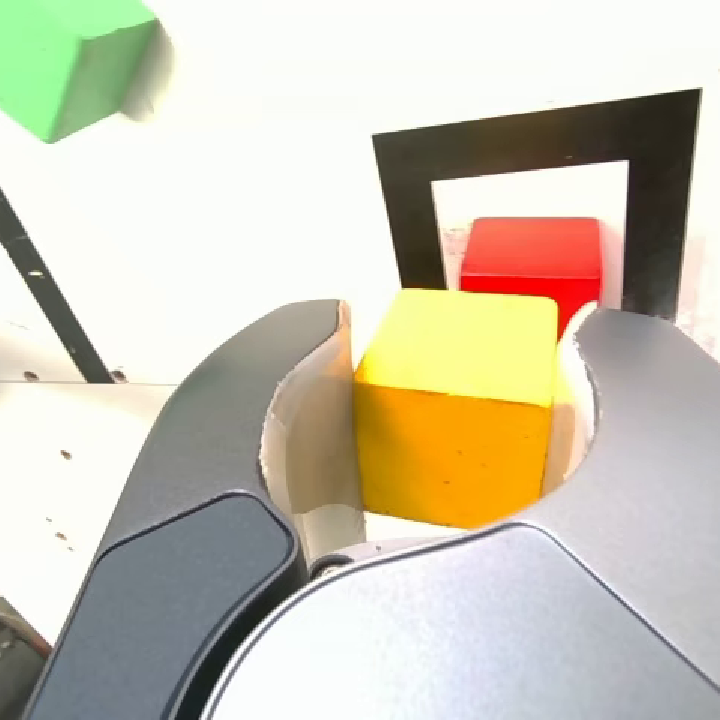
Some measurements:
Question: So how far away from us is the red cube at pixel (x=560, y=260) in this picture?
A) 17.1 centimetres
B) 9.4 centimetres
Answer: A

